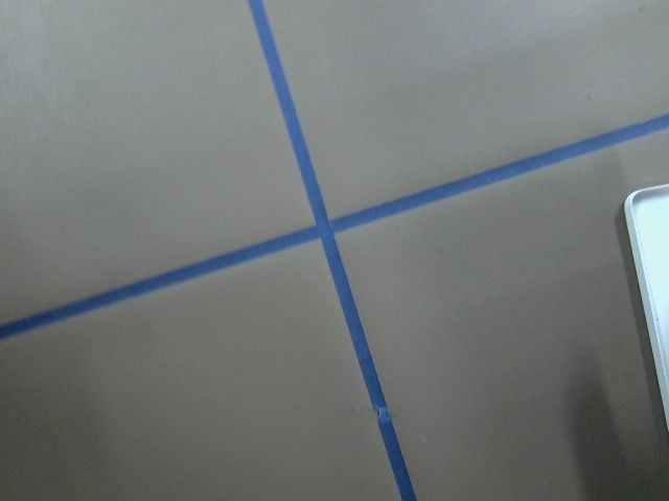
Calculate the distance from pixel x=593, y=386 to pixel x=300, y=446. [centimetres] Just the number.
20.9
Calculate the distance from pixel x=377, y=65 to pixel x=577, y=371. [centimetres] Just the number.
25.8
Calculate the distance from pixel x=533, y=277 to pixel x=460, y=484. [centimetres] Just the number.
15.5
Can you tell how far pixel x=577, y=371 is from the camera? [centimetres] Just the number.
33.9
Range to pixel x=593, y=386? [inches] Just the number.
13.3
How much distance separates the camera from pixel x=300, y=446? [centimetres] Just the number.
34.4
